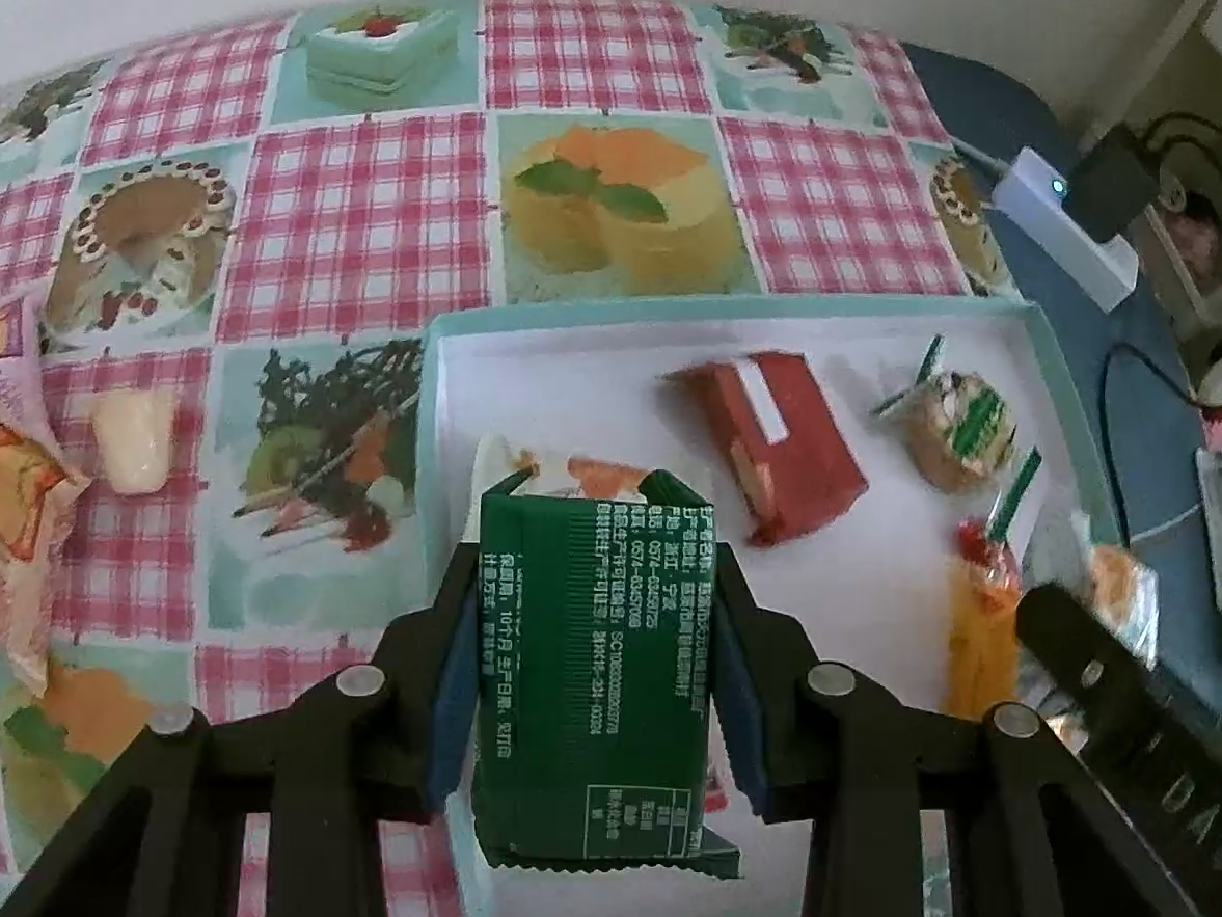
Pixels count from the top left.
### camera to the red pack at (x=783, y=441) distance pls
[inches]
It's 8.4 in away.

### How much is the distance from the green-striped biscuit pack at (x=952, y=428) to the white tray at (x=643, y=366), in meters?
They're about 0.131 m apart.

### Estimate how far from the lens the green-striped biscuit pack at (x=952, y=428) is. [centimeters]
Around 23.1 cm.

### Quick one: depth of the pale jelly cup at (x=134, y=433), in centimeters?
The pale jelly cup at (x=134, y=433) sits about 19.1 cm away.

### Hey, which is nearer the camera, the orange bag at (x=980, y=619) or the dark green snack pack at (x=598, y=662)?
The dark green snack pack is closer.

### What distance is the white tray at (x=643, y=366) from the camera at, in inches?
Close to 9.7 in.

